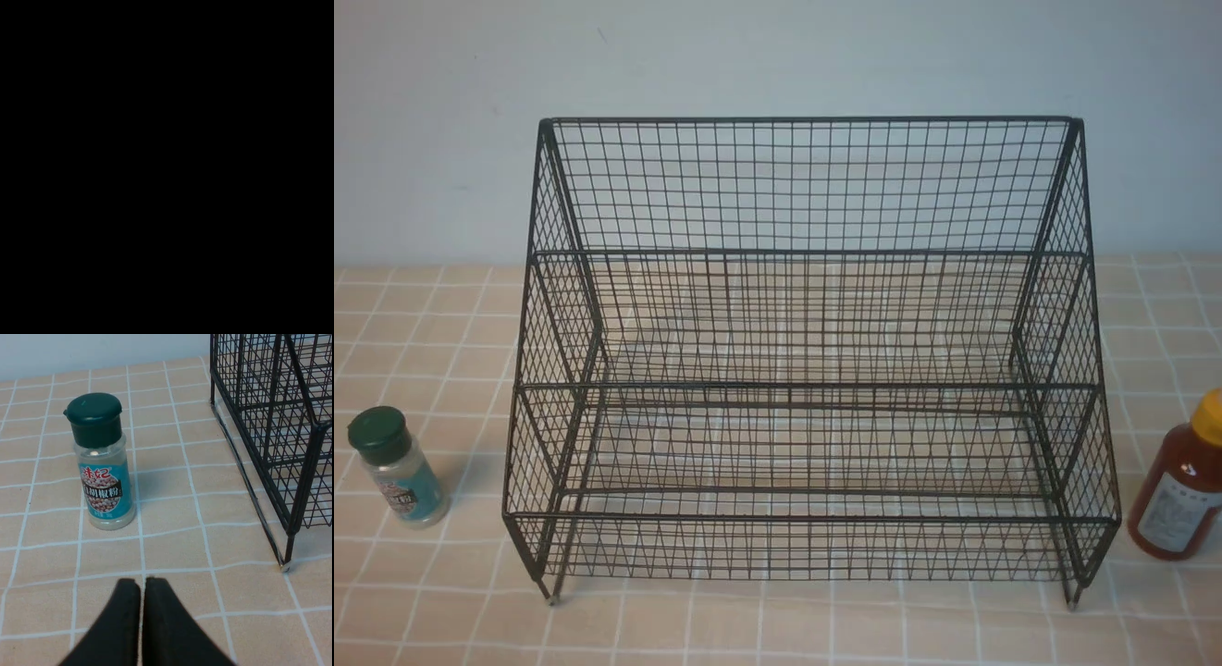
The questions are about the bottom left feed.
The shaker at column 102, row 462: how long?
=> 10.7 cm
width of the shaker at column 102, row 462?
=> 3.5 cm
